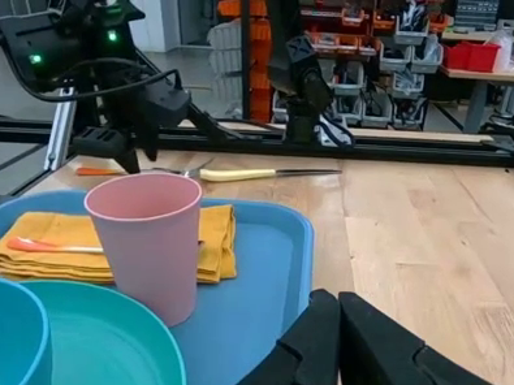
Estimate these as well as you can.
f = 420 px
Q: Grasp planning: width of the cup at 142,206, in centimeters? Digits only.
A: 7.0
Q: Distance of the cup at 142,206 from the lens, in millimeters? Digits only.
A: 355
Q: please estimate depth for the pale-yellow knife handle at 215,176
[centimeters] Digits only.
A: 61.3
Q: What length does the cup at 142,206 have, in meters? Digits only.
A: 0.104
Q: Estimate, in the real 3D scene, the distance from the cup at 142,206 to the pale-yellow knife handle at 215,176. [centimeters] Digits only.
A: 26.6
